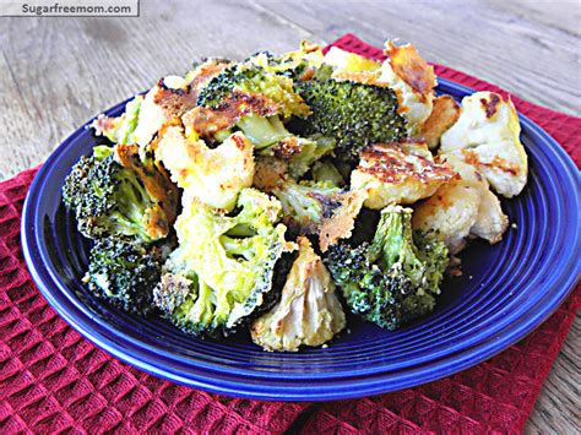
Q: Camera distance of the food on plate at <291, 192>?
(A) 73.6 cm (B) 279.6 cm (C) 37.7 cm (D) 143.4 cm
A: C
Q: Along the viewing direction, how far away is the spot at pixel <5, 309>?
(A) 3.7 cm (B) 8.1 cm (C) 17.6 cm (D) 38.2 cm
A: D
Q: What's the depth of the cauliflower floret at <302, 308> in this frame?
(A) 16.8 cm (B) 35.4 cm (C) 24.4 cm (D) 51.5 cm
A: B
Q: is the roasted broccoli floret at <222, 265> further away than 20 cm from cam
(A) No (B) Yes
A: B
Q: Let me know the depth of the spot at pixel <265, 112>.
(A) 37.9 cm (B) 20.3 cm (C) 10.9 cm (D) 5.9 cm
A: A
